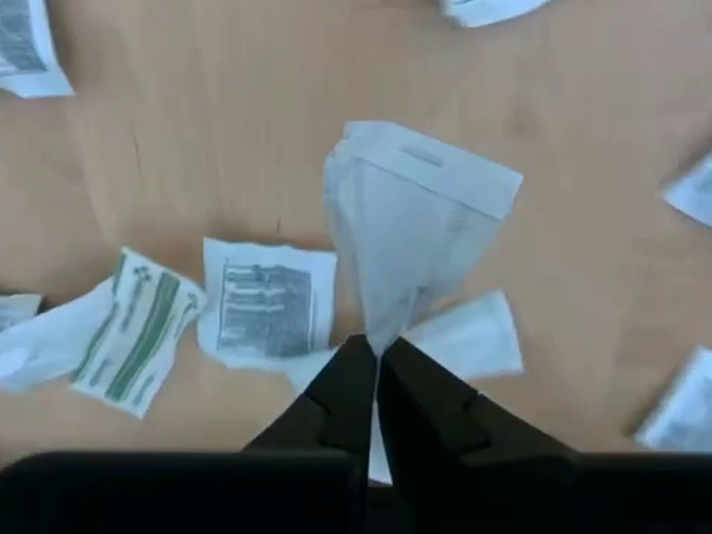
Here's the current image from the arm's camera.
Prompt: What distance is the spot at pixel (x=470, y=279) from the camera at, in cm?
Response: 17.7

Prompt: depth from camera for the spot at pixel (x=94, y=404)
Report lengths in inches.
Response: 8.3

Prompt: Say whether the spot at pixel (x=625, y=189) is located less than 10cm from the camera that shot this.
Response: no

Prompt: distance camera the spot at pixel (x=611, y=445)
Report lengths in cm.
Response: 21.2

